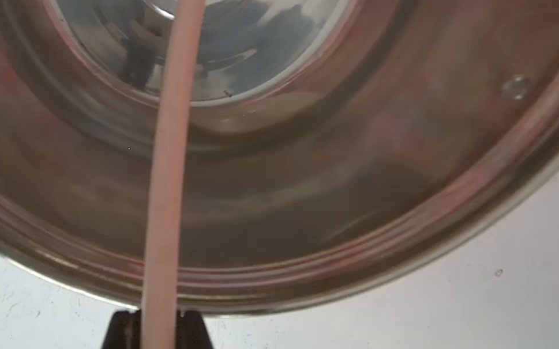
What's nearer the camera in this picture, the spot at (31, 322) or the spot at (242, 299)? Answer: the spot at (242, 299)
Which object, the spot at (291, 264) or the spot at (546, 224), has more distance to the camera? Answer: the spot at (546, 224)
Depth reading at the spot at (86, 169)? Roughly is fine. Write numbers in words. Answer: one hundred sixty-three millimetres
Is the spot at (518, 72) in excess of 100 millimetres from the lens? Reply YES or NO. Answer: YES
